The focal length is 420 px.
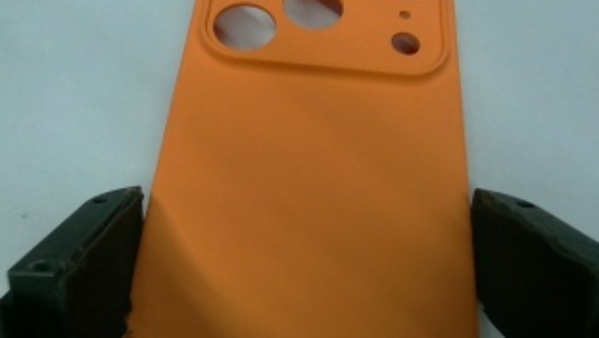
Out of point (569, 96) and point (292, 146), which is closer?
point (292, 146)

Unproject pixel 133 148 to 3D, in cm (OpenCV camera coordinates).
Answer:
(-4.6, -0.6, 11.3)

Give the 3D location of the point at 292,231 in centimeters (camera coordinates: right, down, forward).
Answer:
(-0.2, 1.3, 8.4)

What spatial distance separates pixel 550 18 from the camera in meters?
0.144

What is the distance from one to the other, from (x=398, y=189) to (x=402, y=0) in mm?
52

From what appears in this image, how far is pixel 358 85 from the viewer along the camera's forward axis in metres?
0.099

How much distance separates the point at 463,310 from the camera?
81 mm

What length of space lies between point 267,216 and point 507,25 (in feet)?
0.354

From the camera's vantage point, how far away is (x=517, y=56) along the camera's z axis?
5.36 inches

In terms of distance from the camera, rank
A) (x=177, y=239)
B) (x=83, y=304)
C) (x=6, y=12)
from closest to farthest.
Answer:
(x=83, y=304), (x=177, y=239), (x=6, y=12)

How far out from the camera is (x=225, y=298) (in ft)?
0.253

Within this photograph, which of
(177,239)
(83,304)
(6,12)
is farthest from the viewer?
(6,12)

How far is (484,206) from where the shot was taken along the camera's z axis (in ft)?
0.278

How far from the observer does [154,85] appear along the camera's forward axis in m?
0.121

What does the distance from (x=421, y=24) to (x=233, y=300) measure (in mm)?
80

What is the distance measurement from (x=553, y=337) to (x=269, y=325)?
1.80 inches

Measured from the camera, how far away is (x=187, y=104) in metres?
0.095

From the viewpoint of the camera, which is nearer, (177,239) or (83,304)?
(83,304)

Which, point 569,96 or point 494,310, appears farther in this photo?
point 569,96

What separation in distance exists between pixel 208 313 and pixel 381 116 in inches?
2.21

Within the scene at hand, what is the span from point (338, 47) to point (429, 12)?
0.026 meters

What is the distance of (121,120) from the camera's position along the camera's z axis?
0.116 metres

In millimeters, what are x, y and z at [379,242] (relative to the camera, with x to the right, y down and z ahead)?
(16, 15, 84)
